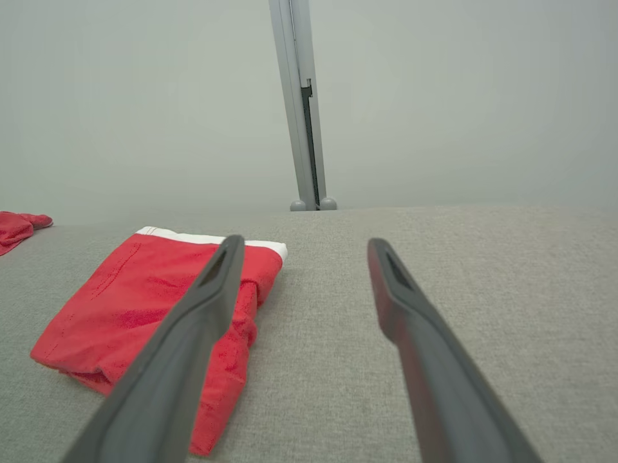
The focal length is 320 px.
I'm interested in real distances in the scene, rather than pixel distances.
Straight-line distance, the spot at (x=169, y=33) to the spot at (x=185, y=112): 147mm.
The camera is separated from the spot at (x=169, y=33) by 592mm.
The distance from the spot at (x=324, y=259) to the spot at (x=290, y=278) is 43mm.
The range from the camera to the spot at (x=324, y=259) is 324mm.
